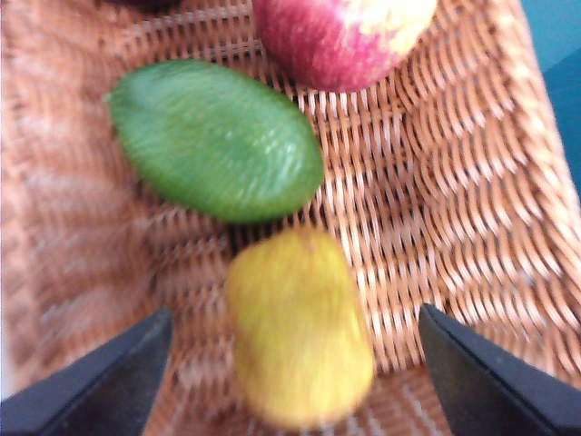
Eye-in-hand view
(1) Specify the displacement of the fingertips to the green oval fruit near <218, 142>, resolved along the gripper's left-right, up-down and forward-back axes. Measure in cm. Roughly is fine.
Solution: left 3 cm, up 5 cm, forward 4 cm
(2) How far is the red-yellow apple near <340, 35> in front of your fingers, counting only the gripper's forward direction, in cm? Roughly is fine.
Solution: 5 cm
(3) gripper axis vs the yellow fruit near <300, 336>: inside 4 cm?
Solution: yes
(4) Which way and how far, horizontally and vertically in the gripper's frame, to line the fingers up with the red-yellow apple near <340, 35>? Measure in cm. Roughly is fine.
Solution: right 1 cm, up 8 cm
